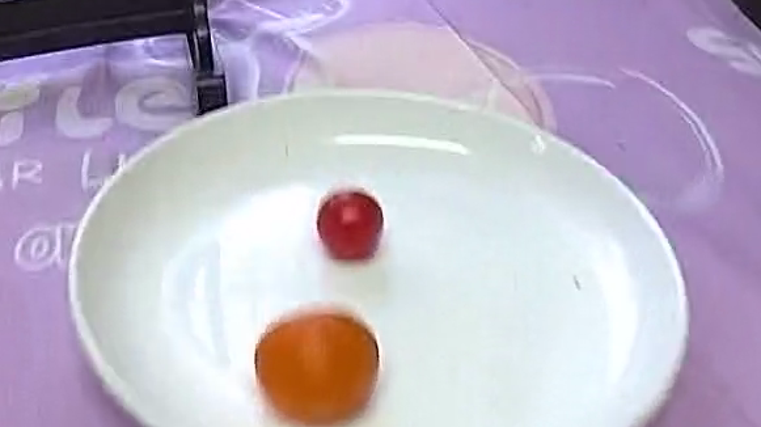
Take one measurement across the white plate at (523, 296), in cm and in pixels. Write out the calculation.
Actual span ~ 24.9 cm
Edges: (69, 279), (685, 305)
Apparent span = sqrt((685 - 69)**2 + (305 - 279)**2) = 617 px
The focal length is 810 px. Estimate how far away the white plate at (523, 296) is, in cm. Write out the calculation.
Distance from the camera = focal length * actual span / apparent span = 810 * 24.9 / 617 = 32.7 cm
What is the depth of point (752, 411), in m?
0.317
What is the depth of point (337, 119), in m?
0.416
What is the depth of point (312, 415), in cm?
27.7
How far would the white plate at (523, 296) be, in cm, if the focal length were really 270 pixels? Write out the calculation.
Distance from the camera = focal length * actual span / apparent span = 270 * 24.9 / 617 = 10.9 cm
